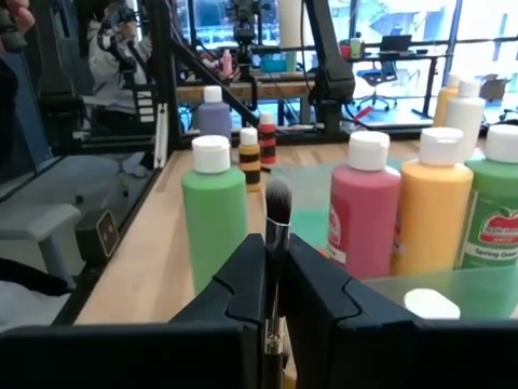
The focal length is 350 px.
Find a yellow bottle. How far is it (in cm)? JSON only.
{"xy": [436, 178], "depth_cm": 24.4}
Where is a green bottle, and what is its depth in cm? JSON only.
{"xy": [505, 185], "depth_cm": 24.6}
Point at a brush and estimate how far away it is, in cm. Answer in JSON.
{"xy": [277, 190], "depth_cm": 9.5}
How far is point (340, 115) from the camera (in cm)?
79.6
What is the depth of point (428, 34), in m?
4.673
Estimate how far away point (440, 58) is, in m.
4.534
